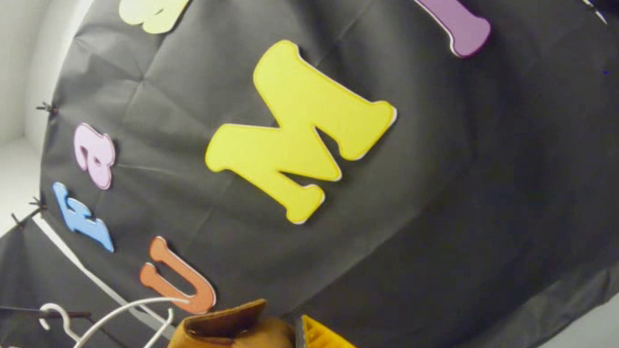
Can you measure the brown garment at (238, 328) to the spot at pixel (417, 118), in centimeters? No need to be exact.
Around 51 cm, point to point.
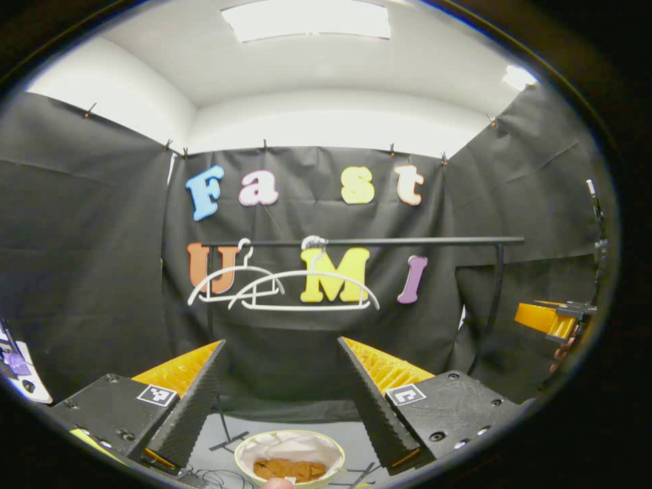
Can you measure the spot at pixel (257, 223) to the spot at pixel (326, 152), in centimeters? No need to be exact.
Around 55 cm, point to point.
